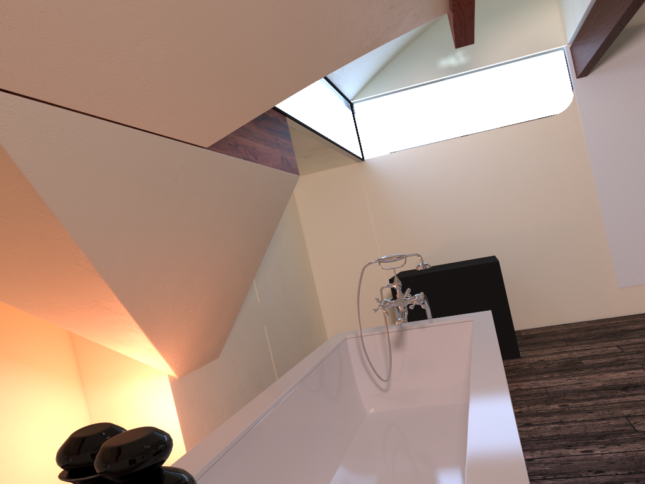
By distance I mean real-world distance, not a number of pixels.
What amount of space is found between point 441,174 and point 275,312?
2.17 meters

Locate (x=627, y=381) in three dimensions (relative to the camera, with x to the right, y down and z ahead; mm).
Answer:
(1809, 695, 3308)

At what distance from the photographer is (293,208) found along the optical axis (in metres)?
5.70

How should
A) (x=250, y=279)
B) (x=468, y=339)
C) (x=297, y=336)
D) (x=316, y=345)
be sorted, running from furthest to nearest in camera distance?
1. (x=316, y=345)
2. (x=297, y=336)
3. (x=250, y=279)
4. (x=468, y=339)

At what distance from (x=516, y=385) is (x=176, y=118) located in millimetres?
2835

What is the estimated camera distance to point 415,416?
2.50m

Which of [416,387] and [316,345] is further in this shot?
[316,345]

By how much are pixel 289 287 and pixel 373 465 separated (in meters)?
3.11

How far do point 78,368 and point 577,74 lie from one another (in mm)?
4724

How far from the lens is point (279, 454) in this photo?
1704 millimetres

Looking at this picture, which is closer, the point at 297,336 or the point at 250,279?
the point at 250,279

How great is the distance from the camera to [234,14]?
5.16 feet

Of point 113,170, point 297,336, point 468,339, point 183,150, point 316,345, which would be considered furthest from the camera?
point 316,345

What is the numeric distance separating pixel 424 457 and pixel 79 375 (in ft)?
6.69

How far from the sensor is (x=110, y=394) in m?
3.07

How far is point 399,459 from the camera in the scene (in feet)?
6.77

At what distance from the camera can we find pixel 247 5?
158cm

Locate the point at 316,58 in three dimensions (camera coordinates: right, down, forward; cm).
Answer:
(-2, -79, 215)

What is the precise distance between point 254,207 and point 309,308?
108 inches

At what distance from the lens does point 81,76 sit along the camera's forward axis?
4.41 feet

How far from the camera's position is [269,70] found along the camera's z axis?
1.98 metres

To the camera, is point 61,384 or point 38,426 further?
point 61,384

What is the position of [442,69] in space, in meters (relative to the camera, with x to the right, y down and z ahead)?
(1.16, -1.89, 5.41)
